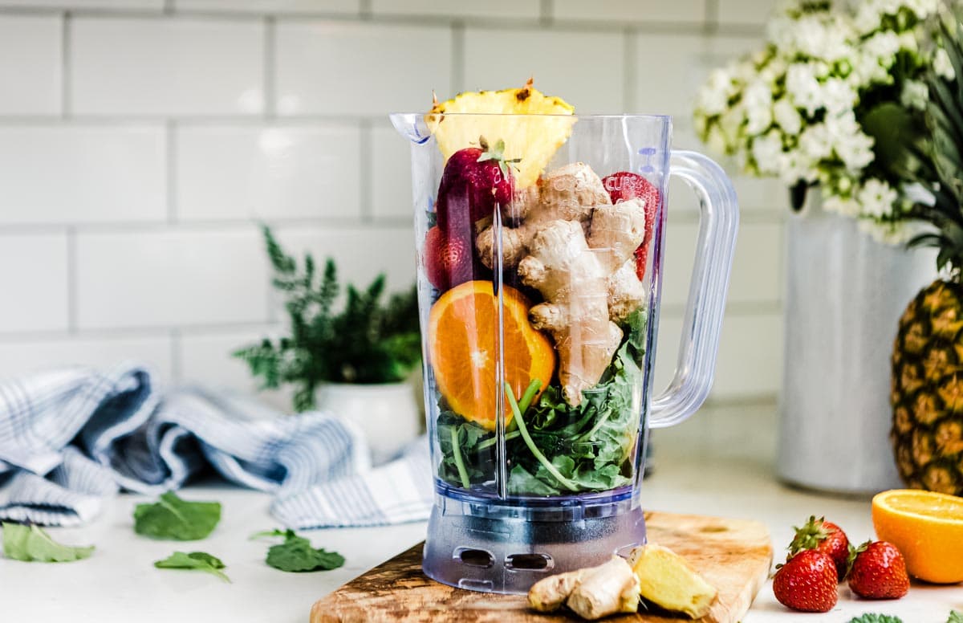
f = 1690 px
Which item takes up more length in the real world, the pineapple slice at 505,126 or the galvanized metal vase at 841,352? The galvanized metal vase.
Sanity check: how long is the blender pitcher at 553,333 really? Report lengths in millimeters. 243 mm.
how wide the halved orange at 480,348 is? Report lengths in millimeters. 76 mm.
